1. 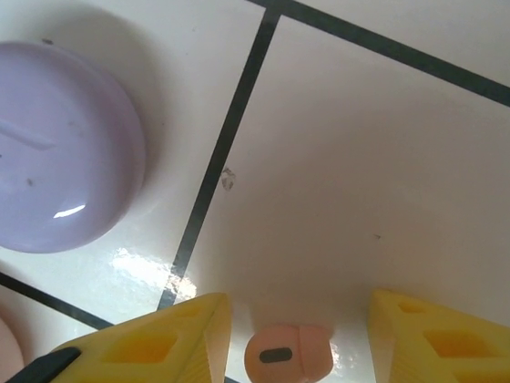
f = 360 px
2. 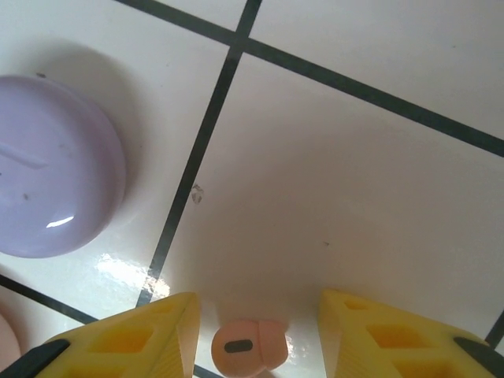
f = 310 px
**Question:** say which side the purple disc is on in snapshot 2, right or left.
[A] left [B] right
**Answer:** [A]

